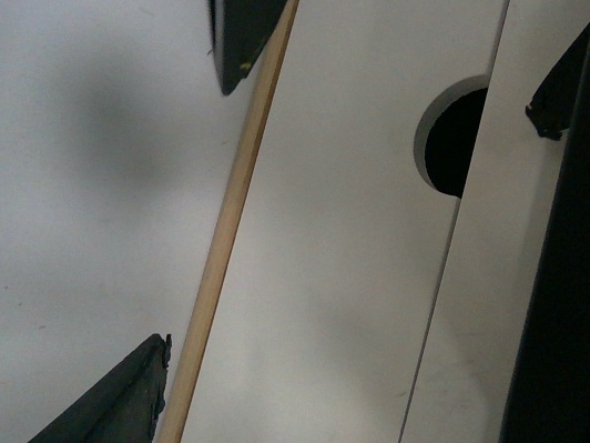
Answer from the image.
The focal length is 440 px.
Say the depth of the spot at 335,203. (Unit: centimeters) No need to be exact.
17 cm
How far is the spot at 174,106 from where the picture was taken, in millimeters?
208 mm
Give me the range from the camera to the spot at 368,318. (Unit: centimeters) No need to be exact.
15 cm
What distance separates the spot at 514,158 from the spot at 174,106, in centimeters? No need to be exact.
15 cm
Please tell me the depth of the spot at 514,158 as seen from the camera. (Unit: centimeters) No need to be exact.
13 cm
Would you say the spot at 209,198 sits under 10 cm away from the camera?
no
